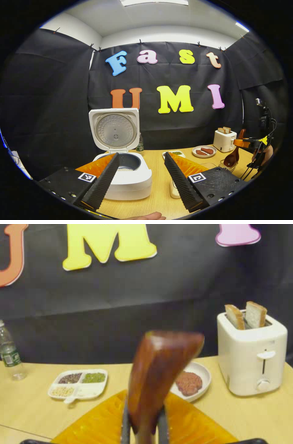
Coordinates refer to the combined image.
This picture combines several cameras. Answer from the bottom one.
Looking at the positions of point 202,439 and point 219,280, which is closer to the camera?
point 202,439

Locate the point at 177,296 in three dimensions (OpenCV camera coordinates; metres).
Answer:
(0.110, -0.147, 0.722)

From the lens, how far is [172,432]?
0.096 metres

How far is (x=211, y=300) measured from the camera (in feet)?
2.367

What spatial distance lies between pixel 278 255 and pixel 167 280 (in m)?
0.464

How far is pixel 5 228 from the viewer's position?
653 mm

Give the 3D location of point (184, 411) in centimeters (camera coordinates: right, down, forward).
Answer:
(2.3, 5.3, 11.6)

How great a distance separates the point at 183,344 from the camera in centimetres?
8.9

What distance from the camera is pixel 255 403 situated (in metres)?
0.393

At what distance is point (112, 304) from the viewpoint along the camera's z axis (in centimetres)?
74.2

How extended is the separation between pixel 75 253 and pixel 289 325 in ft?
3.017

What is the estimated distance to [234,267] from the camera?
2.204 feet

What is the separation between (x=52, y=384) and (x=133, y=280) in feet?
1.561

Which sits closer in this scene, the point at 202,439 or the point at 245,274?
the point at 202,439

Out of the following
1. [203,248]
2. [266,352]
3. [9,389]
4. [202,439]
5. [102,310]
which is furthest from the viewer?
[102,310]

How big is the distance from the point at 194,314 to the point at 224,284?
164 mm

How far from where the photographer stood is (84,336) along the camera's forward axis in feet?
2.581
